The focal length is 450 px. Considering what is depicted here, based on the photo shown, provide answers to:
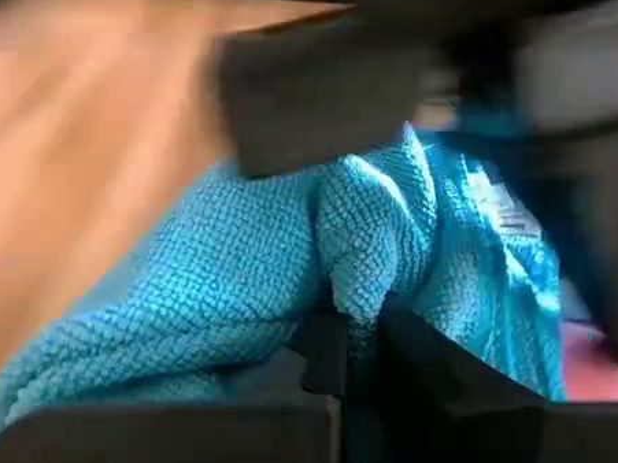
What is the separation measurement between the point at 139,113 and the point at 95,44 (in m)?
0.07

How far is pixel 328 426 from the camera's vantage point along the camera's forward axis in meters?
0.03

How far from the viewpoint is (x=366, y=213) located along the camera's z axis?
100mm

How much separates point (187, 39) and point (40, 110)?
8.8cm

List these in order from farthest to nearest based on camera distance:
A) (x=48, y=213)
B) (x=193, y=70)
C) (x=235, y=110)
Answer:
(x=193, y=70), (x=48, y=213), (x=235, y=110)

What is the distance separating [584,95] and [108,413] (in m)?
0.08

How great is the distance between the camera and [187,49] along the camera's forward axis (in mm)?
232

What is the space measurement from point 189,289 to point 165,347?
0.01 meters

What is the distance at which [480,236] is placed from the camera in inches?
4.24

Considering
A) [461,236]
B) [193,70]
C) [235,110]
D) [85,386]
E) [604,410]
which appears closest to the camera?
[604,410]

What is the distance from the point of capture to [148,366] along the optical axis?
0.287 ft

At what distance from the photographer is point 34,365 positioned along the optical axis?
0.09m

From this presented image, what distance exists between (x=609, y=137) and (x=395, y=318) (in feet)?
0.17

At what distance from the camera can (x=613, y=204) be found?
0.273 feet

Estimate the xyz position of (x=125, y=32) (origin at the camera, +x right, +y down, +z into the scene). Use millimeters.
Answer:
(-99, -107, 241)

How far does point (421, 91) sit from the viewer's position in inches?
2.53

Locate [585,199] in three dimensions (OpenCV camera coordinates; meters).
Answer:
(0.053, -0.006, 0.082)

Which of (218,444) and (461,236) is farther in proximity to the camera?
(461,236)

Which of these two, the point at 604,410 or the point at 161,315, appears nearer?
the point at 604,410

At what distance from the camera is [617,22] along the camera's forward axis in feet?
0.22

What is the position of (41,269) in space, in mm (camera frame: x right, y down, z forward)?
(-80, 11, 134)

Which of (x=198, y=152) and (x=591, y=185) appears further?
(x=198, y=152)
